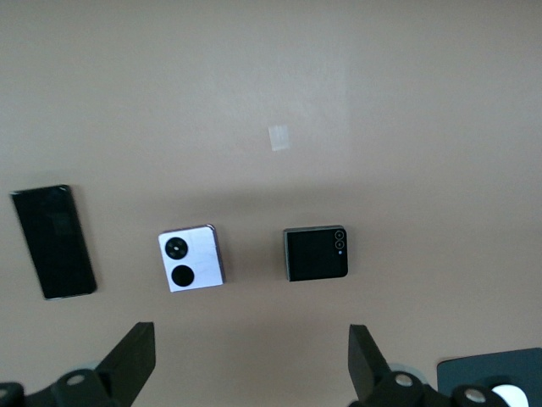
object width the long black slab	7.6 centimeters
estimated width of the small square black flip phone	8.3 centimeters
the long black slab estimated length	15.4 centimeters
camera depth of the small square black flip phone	44.2 centimeters
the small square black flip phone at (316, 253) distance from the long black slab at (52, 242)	35.8 centimeters
